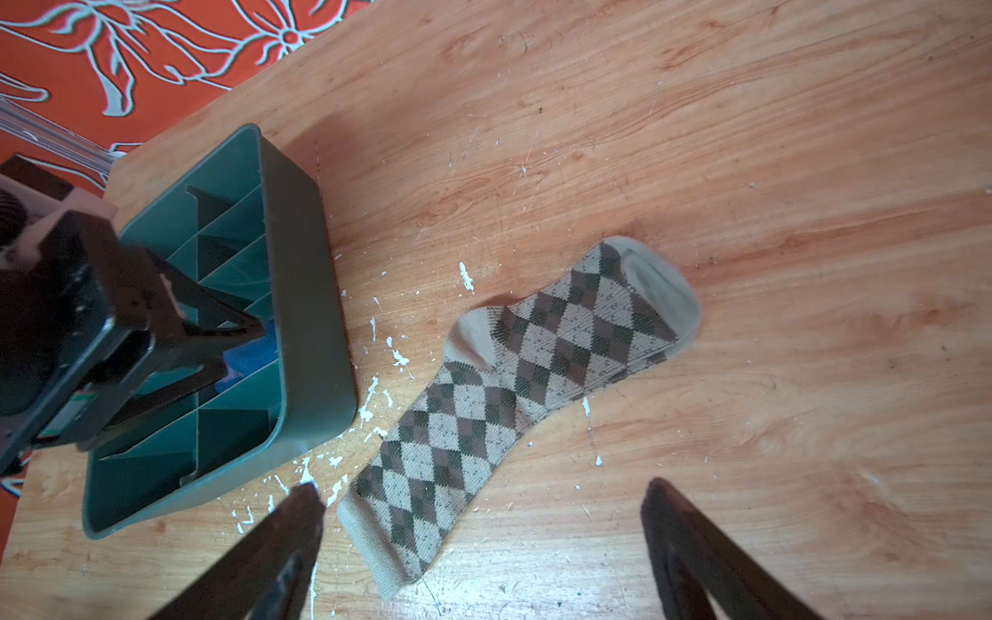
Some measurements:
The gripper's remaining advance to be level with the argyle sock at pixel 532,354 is 15 centimeters.
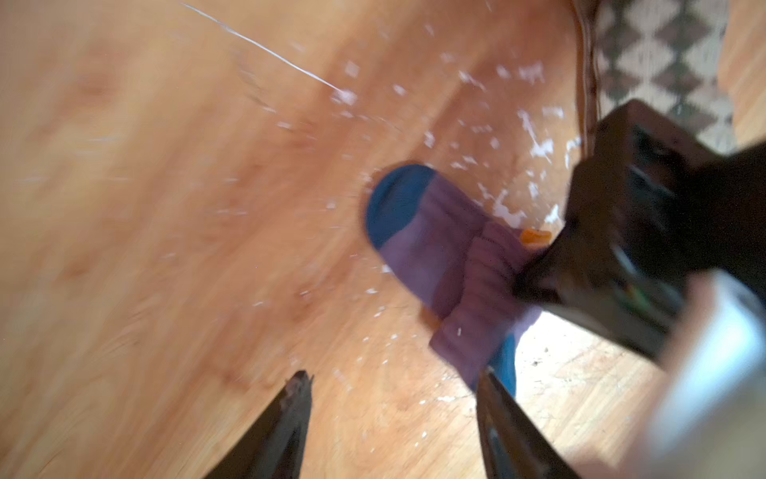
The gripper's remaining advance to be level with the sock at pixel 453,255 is 11 centimeters.
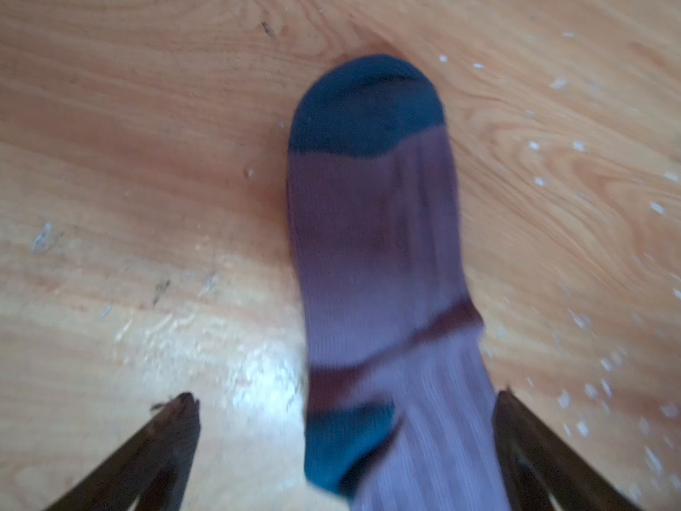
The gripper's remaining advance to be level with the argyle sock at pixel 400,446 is 3 centimeters.
